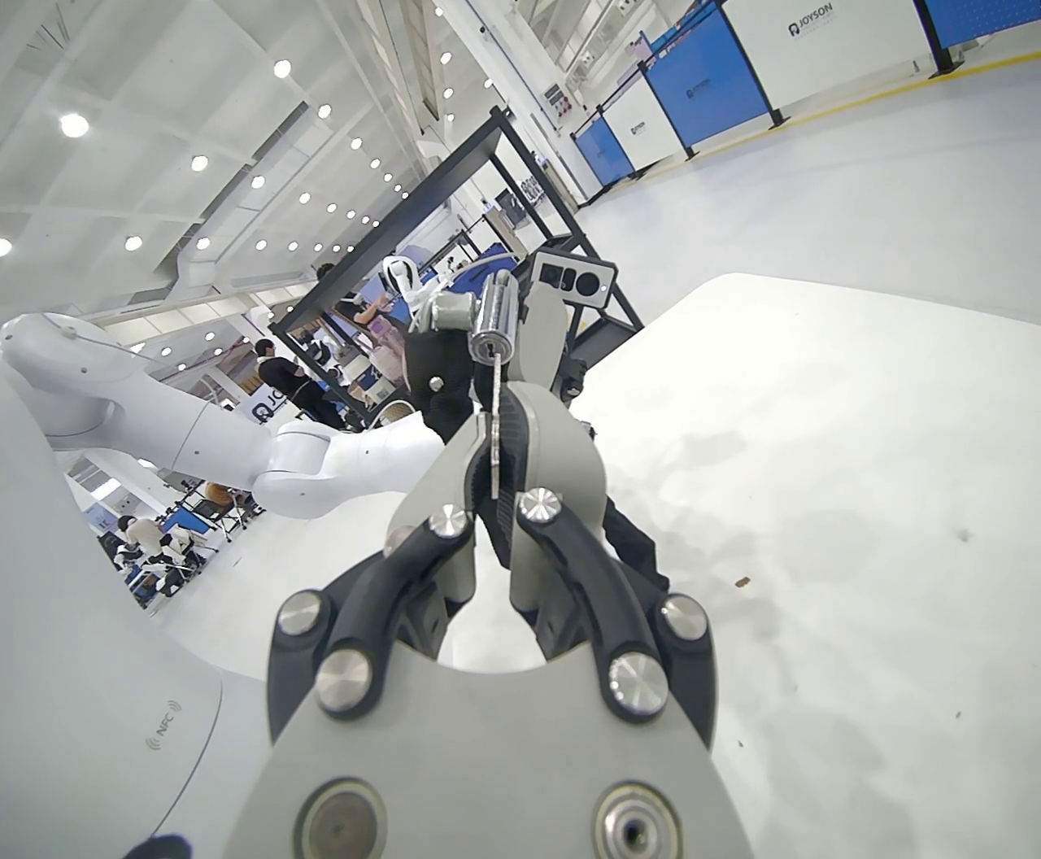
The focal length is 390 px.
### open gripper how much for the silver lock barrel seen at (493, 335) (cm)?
1.7 cm wide.

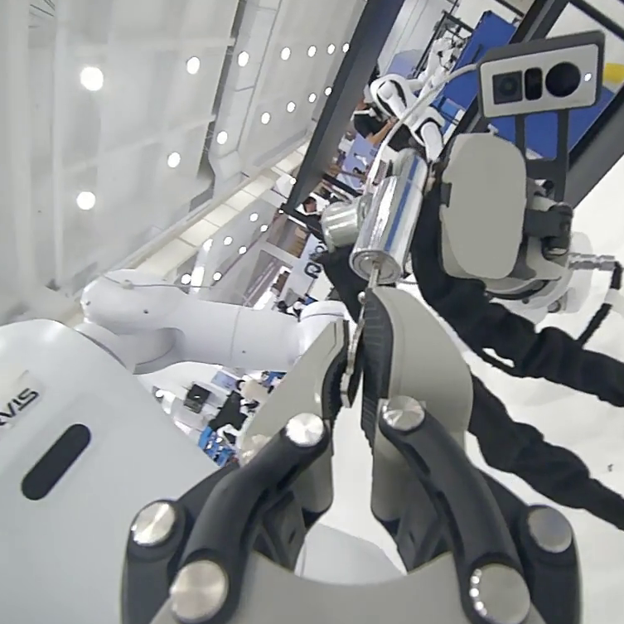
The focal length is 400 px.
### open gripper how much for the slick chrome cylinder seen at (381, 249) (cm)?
1.6 cm wide.

